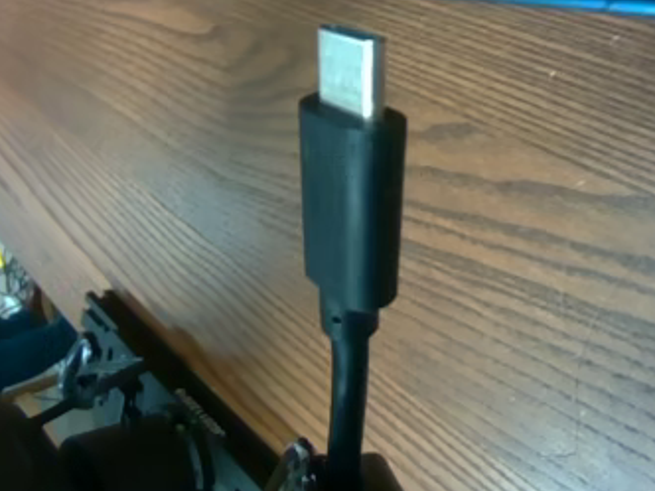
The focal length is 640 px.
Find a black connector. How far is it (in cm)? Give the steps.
Position in the image: (350, 127)
Edge pixels: (353, 32), (353, 476)
Size in the image = 476 − 32 = 444 px
Actual size ≈ 5.6 cm
Distance from the camera = focal length × actual size ÷ size in the image = 640 × 5.6 ÷ 444 = 8.1 cm
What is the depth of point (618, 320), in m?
0.225
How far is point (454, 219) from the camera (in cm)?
26.8
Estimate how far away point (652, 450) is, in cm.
22.0
